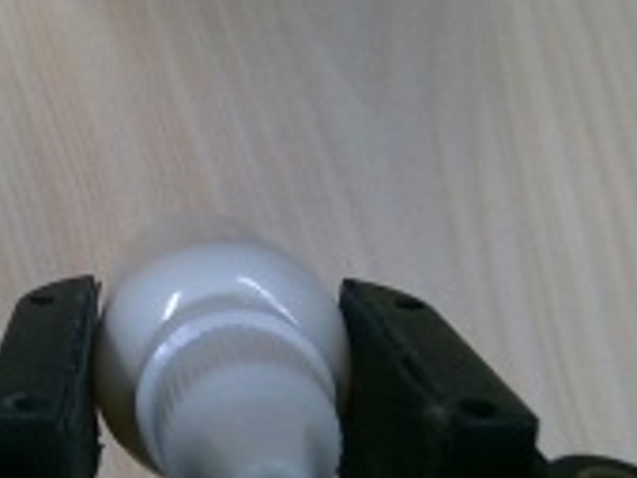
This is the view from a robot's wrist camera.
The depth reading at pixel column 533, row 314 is 0.252 m.
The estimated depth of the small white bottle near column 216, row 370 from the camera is 0.073 m.
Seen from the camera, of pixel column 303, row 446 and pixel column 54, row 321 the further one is pixel column 54, row 321.
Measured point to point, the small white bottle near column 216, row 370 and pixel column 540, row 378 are 0.196 m apart.
